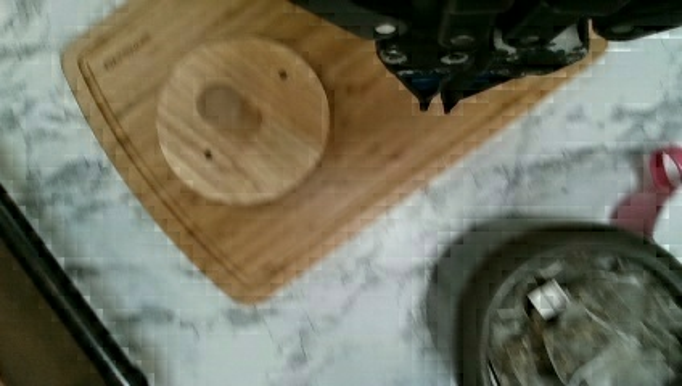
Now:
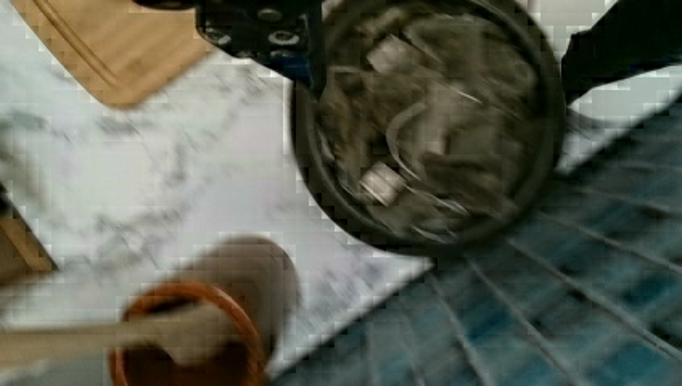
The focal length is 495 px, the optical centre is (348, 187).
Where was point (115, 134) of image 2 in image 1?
[241, 323]
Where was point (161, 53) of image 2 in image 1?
[289, 251]
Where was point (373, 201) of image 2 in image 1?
out of view
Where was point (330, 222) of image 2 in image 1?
out of view
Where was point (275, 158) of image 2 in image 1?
[392, 337]
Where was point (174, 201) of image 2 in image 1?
[297, 382]
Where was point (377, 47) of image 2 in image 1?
[539, 289]
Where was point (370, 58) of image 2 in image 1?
[533, 299]
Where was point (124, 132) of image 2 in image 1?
[250, 321]
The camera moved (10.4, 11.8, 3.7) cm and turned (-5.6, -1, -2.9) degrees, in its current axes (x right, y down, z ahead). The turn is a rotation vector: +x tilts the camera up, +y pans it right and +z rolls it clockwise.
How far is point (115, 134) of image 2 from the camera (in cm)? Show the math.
In image 1: (241, 323)
Lens distortion: small
Without the rotation = (241, 323) rotated by (5.6, 1, 2.9) degrees = (247, 267)
Parallax in y = 267 - 134 = 133 px
Pixels from centre = 267 - 187 = 80 px
Depth = (focal length × move down - pixels from centre × move ahead) / parallax = (495 × 11.8 - 80 × 3.7) / 133 = (5841 - 296) / 133 = 5545 / 133 = 41.7 cm
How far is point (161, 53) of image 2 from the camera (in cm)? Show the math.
In image 1: (289, 251)
Lens distortion: small
Without the rotation = (289, 251) rotated by (5.6, 1, 2.9) degrees = (296, 199)
Parallax in y = 199 - 53 = 146 px
Pixels from centre = 199 - 187 = 12 px
Depth = (focal length × move down - pixels from centre × move ahead) / parallax = (495 × 11.8 - 12 × 3.7) / 146 = (5841 - 44.4) / 146 = 5796.6 / 146 = 39.7 cm
